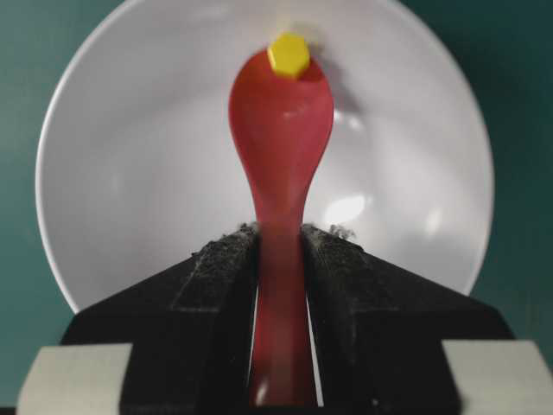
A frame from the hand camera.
Is the surface at (89, 347) nearer the camera than the bowl near (130, 181) is? (yes/no)
Yes.
Along the viewing direction, how far away is the surface at (494, 364)?
2.9 in.
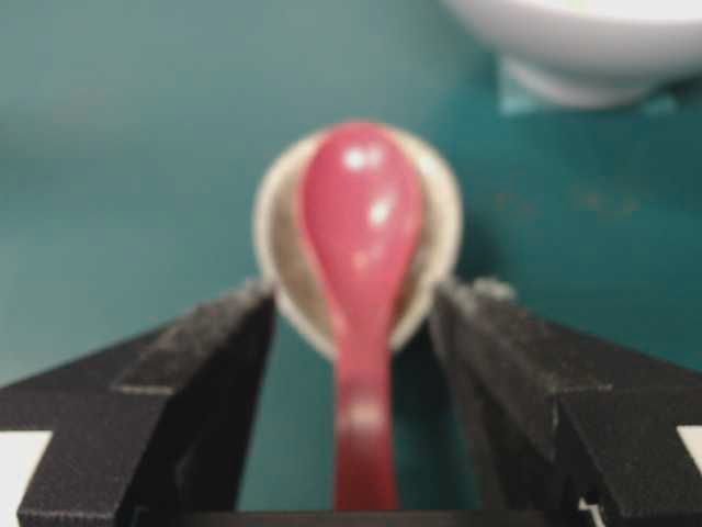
Is the surface at (310, 33) nearer the camera than the spoon near (362, 220) is? (yes/no)
No.
Along the viewing direction, how far away is the surface at (312, 369)?
8.6 in.
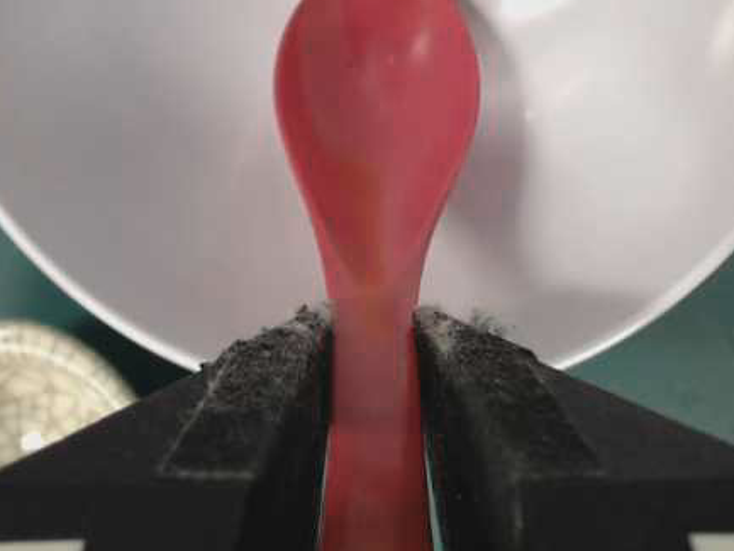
Is the bowl near (80, 66) nearer the camera than the surface at (182, 526) is? (yes/no)
No.
Along the viewing direction, how far away is the surface at (150, 180)?
8.7 in.
